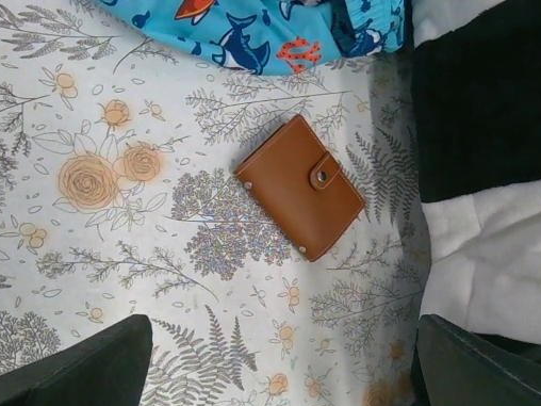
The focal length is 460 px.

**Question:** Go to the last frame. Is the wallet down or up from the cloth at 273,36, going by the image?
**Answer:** Down.

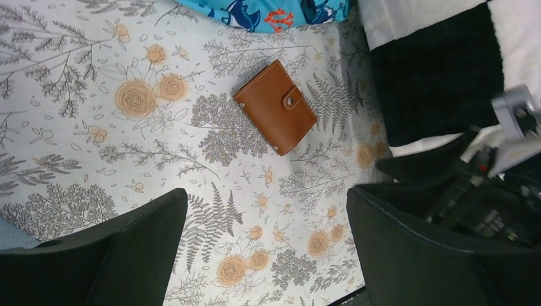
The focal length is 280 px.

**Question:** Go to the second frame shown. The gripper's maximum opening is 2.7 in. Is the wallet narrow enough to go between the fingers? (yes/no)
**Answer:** No.

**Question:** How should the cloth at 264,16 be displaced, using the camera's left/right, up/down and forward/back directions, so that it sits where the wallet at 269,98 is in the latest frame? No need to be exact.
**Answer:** 0 in to the right / 4 in down / 0 in back.

